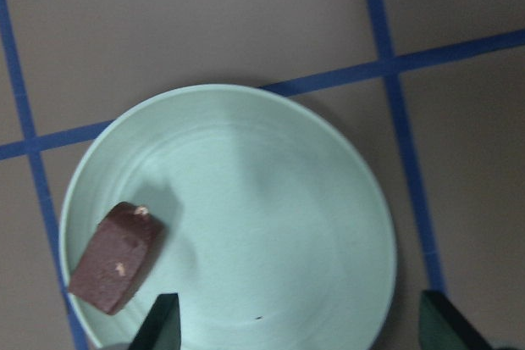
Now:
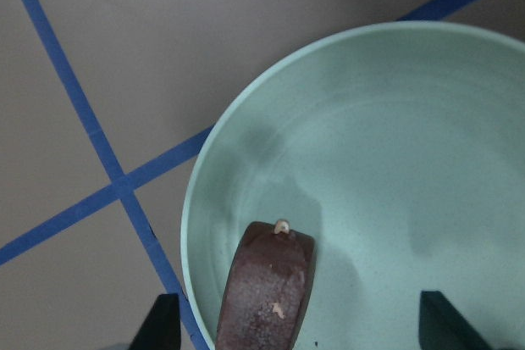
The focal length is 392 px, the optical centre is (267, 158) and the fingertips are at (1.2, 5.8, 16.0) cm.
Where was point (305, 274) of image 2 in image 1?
[147, 249]
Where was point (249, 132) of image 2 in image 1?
[140, 133]
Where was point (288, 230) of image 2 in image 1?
[145, 213]
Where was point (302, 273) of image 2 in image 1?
[145, 247]
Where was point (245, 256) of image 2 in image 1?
[107, 225]
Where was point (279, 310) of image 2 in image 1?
[121, 269]
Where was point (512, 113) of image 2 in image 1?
[328, 174]
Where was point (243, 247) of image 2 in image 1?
[107, 218]
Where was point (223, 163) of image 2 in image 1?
[114, 150]
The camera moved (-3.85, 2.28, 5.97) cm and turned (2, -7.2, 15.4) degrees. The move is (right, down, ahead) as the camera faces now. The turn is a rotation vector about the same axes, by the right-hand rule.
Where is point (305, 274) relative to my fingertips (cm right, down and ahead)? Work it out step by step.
Same point in image 1: (147, 249)
Lens distortion: small
With the camera's turn undone = (147, 249) rotated by (-2, 7.2, -15.4) degrees = (227, 283)
Parallax in x = 227 - 305 = -78 px
Pixels from centre = 227 - 267 = -40 px
Depth = (focal length * move right - pixels from centre * move ahead) / parallax = (392 * (-3.85) - (-40) * 5.97) / (-78) = (-1509.2 - (-238.8)) / (-78) = -1270.4 / (-78) = 16.3 cm
Right of the camera = (x - centre x) * depth / focal length = (305 - 267) * 16.3 / 392 = 1.6 cm
Down from the camera = (y - centre y) * depth / focal length = (274 - 158) * 16.3 / 392 = 4.8 cm
From the fingertips = (right, down, depth) - fingertips = (1.6, 4.8, 16.3) - (1.2, 5.8, 16.0) = (0.4, -1.0, 0.3) cm
If I closed now, would that point be between the fingertips? yes
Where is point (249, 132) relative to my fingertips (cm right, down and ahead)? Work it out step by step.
Same point in image 1: (140, 133)
Lens distortion: small
With the camera's turn undone = (140, 133) rotated by (-2, 7.2, -15.4) degrees = (192, 174)
Parallax in x = 192 - 249 = -57 px
Pixels from centre = 192 - 267 = -75 px
Depth = (focal length * move right - pixels from centre * move ahead) / parallax = (392 * (-3.85) - (-75) * 5.97) / (-57) = (-1509.2 - (-447.75)) / (-57) = -1061.45 / (-57) = 18.6 cm
Right of the camera = (x - centre x) * depth / focal length = (249 - 267) * 18.6 / 392 = -0.9 cm
Down from the camera = (y - centre y) * depth / focal length = (132 - 158) * 18.6 / 392 = -1.2 cm
From the fingertips = (right, down, depth) - fingertips = (-0.9, -1.2, 18.6) - (1.2, 5.8, 16.0) = (-2.1, -7.0, 2.6) cm
If I closed now, would that point be between the fingertips? no
